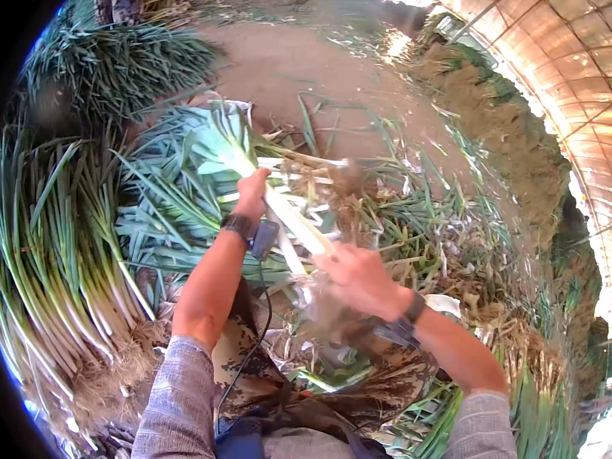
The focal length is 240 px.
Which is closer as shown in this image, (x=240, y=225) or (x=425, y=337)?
(x=425, y=337)

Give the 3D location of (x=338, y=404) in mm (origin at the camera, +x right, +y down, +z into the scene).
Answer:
(61, 417, 444)

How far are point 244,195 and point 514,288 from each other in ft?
7.388

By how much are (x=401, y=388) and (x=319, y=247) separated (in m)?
0.417

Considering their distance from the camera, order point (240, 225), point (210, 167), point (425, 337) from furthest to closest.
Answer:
point (210, 167)
point (240, 225)
point (425, 337)

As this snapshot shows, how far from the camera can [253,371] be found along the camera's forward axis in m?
0.405

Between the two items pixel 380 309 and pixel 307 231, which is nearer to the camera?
pixel 380 309

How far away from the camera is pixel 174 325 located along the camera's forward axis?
0.272 metres

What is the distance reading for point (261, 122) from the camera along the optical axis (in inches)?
45.70

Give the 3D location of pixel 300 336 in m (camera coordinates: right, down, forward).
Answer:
(-0.031, 0.416, 0.852)

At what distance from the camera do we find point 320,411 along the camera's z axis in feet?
1.187

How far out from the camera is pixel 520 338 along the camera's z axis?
24.00 inches

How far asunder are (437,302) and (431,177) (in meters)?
1.135

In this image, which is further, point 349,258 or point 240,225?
point 240,225

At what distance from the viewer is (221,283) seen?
0.331 metres

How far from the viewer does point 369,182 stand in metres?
1.282

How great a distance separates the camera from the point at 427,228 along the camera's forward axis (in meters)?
1.266

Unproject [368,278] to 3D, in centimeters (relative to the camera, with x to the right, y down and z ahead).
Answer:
(9.1, 7.3, 33.4)

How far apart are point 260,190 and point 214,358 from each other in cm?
33.1

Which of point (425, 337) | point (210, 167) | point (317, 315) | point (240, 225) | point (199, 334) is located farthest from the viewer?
point (317, 315)

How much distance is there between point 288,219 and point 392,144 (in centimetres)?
137.0

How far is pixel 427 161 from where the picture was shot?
1.552m

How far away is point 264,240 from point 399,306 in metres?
0.242
